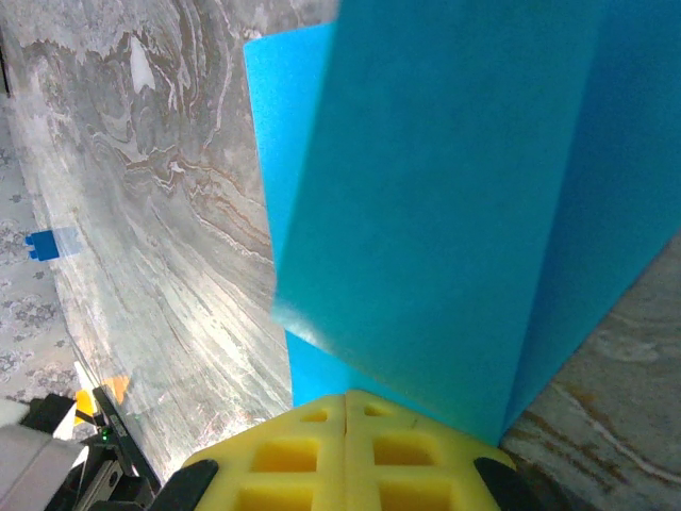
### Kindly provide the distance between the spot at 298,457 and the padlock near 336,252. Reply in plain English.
This photo doesn't show any padlock.

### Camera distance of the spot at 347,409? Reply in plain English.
Measured from the camera, the spot at 347,409 is 8.1 cm away.

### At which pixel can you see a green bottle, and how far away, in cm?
No green bottle in view, so I can't say.

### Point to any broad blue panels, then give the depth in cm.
458,213, 6.0 cm

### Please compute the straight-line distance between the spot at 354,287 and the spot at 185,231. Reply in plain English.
The segment joining the spot at 354,287 and the spot at 185,231 has a length of 9.1 cm.

